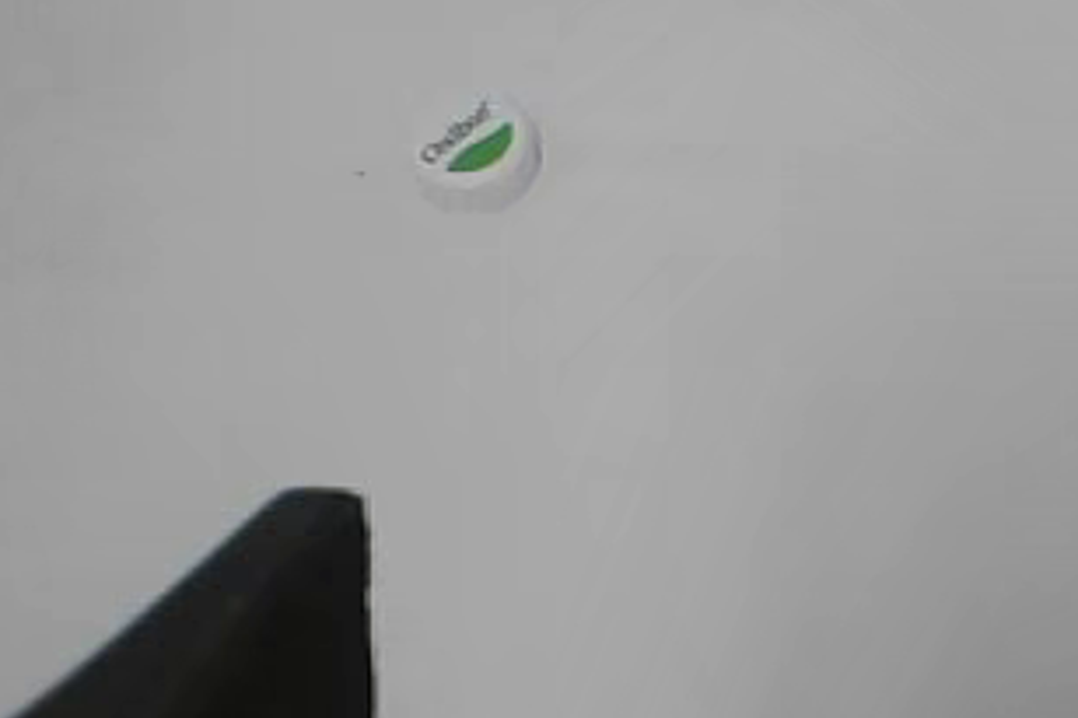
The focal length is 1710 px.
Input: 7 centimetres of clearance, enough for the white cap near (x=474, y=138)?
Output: yep
